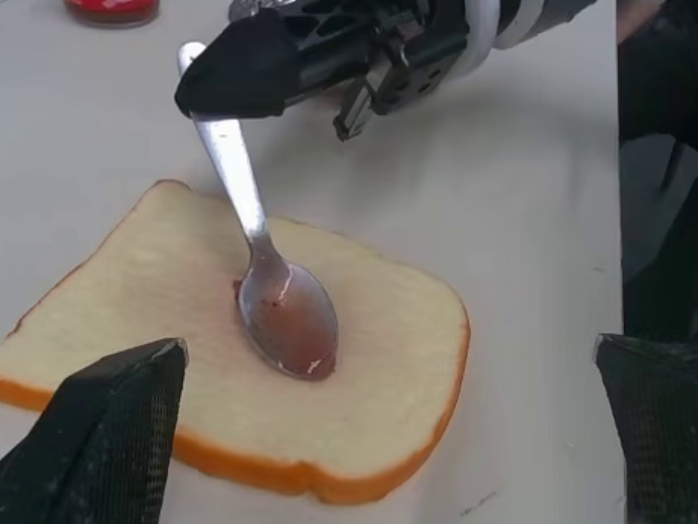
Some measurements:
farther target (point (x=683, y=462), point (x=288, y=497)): point (x=288, y=497)
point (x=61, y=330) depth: 0.179 m
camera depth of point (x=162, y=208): 0.229 m
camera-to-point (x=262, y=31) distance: 0.195 m
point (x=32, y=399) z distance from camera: 0.165 m
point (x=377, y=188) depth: 0.279 m
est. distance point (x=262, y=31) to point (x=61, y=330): 0.113 m
